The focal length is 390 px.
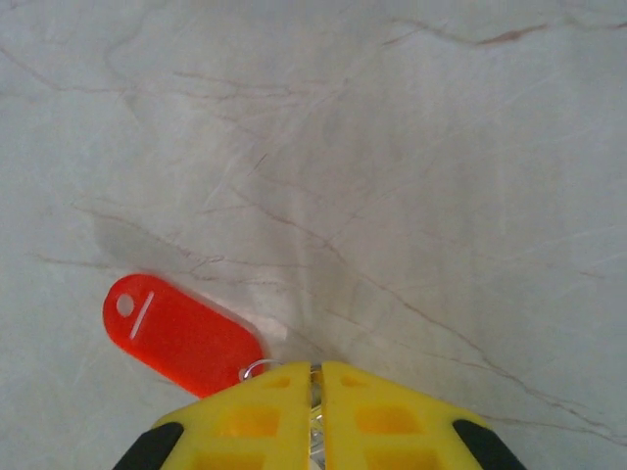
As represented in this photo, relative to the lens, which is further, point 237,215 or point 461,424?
point 237,215

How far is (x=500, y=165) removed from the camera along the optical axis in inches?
3.12

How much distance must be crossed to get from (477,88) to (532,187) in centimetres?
2.3

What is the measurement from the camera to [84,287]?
0.368ft

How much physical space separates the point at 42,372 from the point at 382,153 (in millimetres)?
124

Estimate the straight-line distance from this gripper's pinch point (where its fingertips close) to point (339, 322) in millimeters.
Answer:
15

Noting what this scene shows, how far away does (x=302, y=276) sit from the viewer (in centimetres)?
9.4

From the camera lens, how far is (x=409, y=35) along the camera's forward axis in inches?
3.14

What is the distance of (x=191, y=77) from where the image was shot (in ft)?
0.307

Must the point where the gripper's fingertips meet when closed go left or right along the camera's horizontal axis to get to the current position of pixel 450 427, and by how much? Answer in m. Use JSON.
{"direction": "right", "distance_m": 0.021}

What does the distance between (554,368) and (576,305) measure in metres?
0.015

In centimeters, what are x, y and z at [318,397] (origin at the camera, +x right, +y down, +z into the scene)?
(0.2, 3.8, 9.1)

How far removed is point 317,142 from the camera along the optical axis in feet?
0.290

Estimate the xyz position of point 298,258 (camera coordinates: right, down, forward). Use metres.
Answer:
(-0.003, 0.006, 0.094)

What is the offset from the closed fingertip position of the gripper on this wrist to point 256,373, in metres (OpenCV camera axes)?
(-0.015, 0.001, 0.007)

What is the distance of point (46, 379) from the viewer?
0.399 feet

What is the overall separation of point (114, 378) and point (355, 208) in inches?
3.49

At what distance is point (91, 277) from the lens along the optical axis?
111 millimetres

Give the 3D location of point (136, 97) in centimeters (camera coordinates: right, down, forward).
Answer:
(-4.4, -3.6, 9.8)

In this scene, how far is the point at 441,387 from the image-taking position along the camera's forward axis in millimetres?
89

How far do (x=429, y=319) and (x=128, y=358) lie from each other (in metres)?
0.086

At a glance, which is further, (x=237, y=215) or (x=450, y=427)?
(x=237, y=215)

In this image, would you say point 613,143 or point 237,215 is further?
point 237,215

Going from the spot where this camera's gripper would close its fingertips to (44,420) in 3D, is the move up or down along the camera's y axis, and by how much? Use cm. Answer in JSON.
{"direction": "down", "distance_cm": 2.5}
